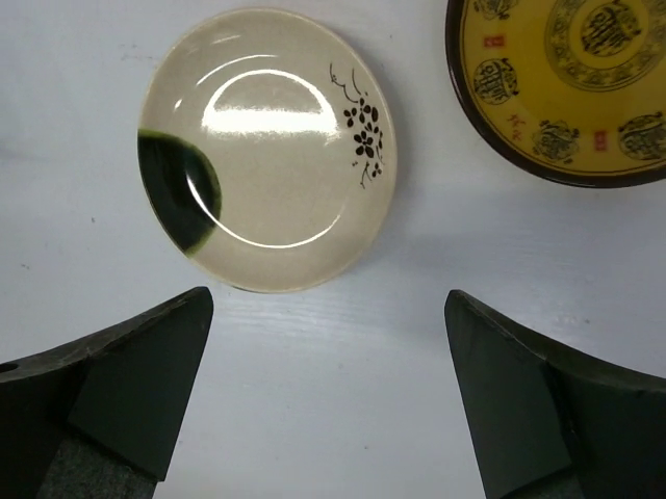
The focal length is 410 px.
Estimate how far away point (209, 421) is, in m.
0.30
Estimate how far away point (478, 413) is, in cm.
11.4
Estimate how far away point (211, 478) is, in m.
0.32
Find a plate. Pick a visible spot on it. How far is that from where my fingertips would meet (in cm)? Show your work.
Where the fingertips would meet: at (326, 299), depth: about 14.9 cm
Plate: at (266, 137), depth: about 24.0 cm
Ahead = object depth - fingertip depth = 24.0 - 14.9 = 9.1 cm
Right of the fingertips: about -3.8 cm
Down from the fingertips: about -8.3 cm
Total distance = sqrt(ahead^2 + right^2 + down^2) = sqrt(9.1^2 + (-3.8)^2 + (-8.3)^2) = 12.9 cm
